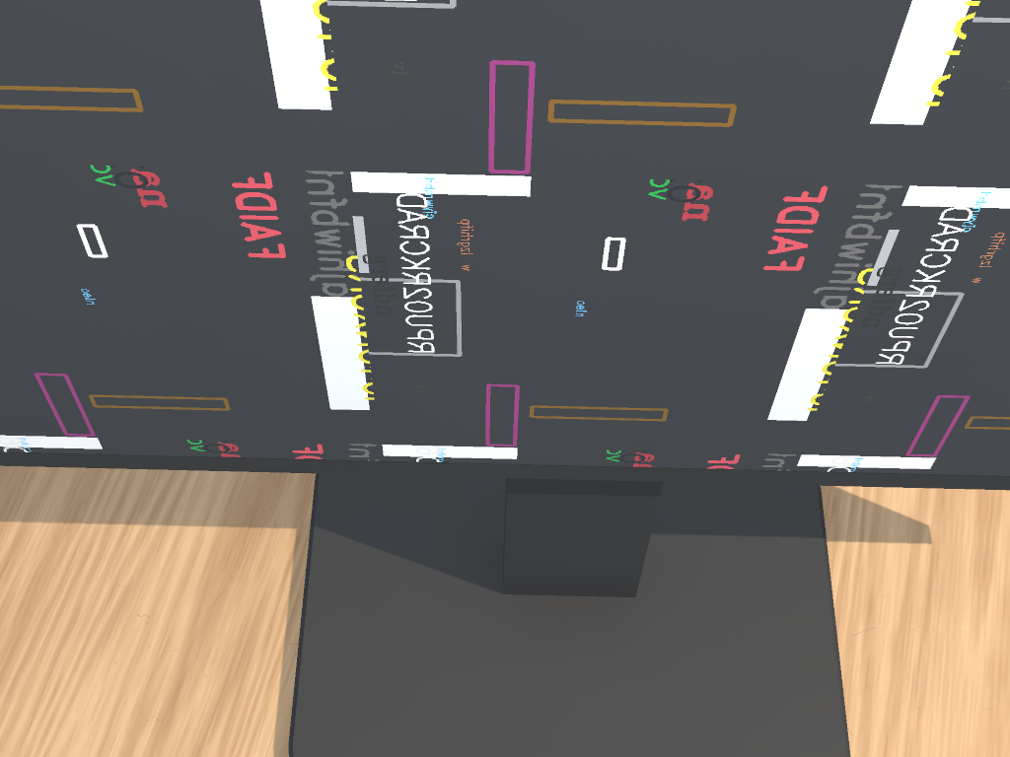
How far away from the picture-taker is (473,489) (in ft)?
2.016

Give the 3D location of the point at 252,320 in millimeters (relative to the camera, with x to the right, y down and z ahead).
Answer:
(-71, -16, 402)

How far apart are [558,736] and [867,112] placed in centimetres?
31.4

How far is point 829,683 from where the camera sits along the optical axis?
0.571 meters

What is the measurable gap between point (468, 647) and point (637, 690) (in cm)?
7.0

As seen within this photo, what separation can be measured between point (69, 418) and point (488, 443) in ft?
0.437

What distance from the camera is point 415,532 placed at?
60.3 centimetres

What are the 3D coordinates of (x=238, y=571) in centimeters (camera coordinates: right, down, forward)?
(-11.3, 8.2, 60.3)

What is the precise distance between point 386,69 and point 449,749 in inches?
12.59

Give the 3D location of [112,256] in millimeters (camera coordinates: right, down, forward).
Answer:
(-104, -32, 377)

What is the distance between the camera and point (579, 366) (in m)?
0.419

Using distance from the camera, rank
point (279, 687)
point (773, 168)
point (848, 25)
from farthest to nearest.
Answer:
point (279, 687), point (773, 168), point (848, 25)

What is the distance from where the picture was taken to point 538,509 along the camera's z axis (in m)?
0.522

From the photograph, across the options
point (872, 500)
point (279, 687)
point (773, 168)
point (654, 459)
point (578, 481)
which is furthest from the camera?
point (872, 500)

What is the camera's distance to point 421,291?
388mm

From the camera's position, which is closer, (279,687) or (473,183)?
(473,183)

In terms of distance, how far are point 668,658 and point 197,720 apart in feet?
0.624

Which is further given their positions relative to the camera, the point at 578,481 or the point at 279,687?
the point at 279,687

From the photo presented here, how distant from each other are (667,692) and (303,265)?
10.69 inches

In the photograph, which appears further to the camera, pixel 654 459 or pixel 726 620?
pixel 726 620

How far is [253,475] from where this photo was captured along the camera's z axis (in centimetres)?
62.7

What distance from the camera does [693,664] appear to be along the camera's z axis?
22.61 inches

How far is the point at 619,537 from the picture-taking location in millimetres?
541
